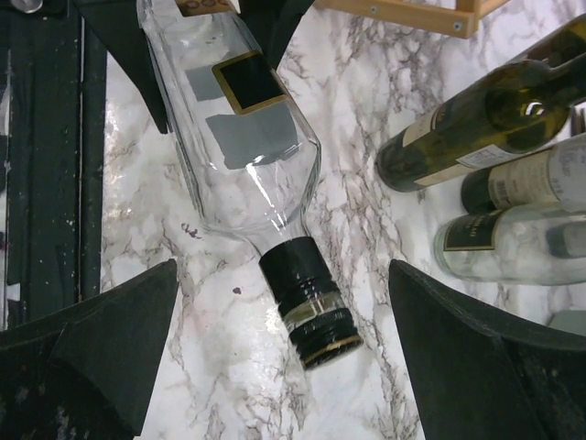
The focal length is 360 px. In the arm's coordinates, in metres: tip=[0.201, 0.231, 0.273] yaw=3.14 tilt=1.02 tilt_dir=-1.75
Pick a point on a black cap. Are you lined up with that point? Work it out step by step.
Black cap: at (296, 270)
Spot straight below the gripper: (279, 269)
Offset right in the image ≈ 0.007 m
Offset up in the image ≈ -0.001 m
Image right, in the arm's axes = (cos(yaw), sin(yaw)) = (cos(3.14), sin(3.14)) = (-1.000, 0.002)
Image up, in the arm's axes = (-sin(yaw), cos(yaw)) = (-0.002, -1.000)
Move = offset right × image right + offset up × image up = 0.007 × (-1.000, 0.002) + (-0.001) × (-0.002, -1.000) = (-0.007, 0.001) m
New position = tip + move = (0.201, 0.231) + (-0.007, 0.001) = (0.194, 0.232) m
Distance to move = √((-0.007)² + 0.001²) = 0.007 m
Lined up (within 0.02 m)? 0.007 < 0.02, so yes
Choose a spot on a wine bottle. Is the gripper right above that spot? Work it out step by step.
Wine bottle: at (515, 109)
Spot straight below the gripper: (279, 269)
Offset right in the image ≈ 0.194 m
Offset up in the image ≈ 0.116 m
Image right, in the arm's axes = (cos(yaw), sin(yaw)) = (cos(3.14), sin(3.14)) = (-1.000, 0.002)
Image up, in the arm's axes = (-sin(yaw), cos(yaw)) = (-0.002, -1.000)
Move = offset right × image right + offset up × image up = 0.194 × (-1.000, 0.002) + 0.116 × (-0.002, -1.000) = (-0.194, -0.116) m
New position = tip + move = (0.201, 0.231) + (-0.194, -0.116) = (0.007, 0.115) m
Distance to move = √((-0.194)² + (-0.116)²) = 0.226 m
Lined up (within 0.02 m)? 0.226 ≥ 0.02, so no
